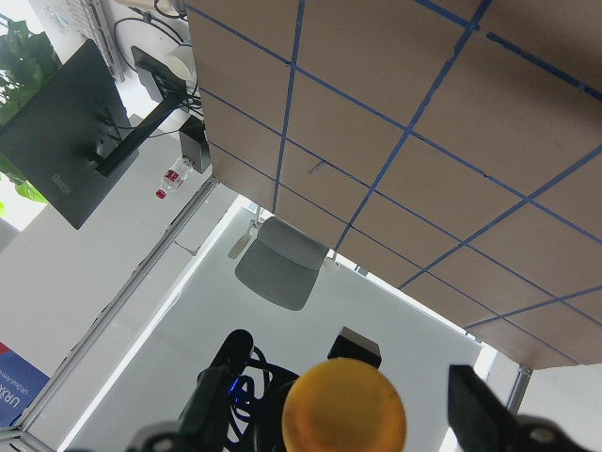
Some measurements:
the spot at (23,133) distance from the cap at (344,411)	38.8 inches
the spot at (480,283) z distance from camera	43.6 inches
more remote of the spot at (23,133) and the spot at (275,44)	the spot at (23,133)
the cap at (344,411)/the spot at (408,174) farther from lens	the spot at (408,174)
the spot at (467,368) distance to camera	5.6 inches
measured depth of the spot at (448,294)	49.6 inches
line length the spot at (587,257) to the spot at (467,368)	32.0 inches
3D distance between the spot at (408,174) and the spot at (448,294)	20.5 inches
